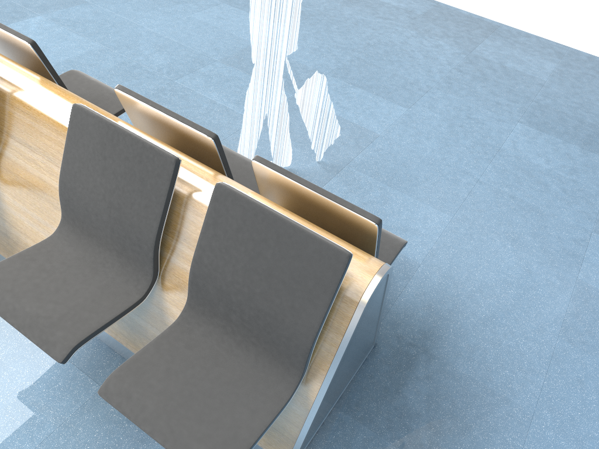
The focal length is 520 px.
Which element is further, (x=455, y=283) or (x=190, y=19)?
(x=190, y=19)

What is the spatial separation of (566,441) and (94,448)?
6.05ft

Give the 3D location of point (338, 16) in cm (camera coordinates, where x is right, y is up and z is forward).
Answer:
(39, 207, 517)

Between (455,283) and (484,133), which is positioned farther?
(484,133)

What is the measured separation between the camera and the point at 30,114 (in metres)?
2.04

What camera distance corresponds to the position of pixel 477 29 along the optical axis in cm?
544

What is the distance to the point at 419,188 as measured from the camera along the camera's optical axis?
325 centimetres

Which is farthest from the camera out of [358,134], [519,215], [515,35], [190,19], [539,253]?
[515,35]

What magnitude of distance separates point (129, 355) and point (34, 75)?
1.21 m

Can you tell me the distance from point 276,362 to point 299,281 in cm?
33

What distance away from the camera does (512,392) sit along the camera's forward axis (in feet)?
7.40

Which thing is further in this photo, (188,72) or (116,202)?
(188,72)

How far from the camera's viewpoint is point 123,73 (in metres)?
3.79

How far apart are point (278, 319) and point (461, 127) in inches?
110

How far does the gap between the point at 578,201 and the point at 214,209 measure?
8.93ft

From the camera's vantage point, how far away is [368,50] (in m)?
4.67

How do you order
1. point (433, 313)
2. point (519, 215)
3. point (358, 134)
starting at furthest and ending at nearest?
point (358, 134) > point (519, 215) > point (433, 313)

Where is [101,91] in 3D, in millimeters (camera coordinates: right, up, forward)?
(-1073, 721, 2811)

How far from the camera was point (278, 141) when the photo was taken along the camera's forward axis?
303cm

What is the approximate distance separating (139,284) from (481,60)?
4132 mm

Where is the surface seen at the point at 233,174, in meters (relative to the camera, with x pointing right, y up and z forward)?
(-0.31, 0.24, 2.45)

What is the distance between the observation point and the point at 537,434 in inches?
83.7

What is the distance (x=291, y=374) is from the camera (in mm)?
1690
